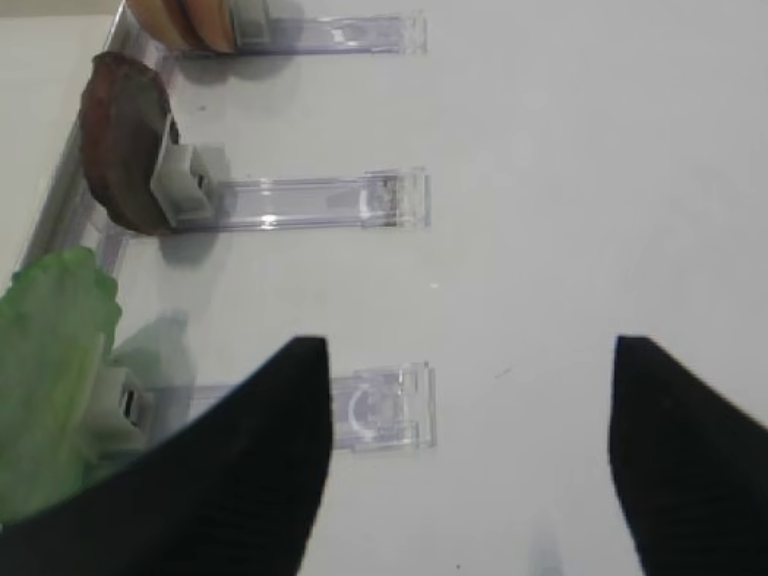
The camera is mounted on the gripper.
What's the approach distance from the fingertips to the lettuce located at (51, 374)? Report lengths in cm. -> 12.5
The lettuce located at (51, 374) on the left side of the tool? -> Yes
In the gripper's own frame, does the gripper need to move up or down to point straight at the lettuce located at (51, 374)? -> down
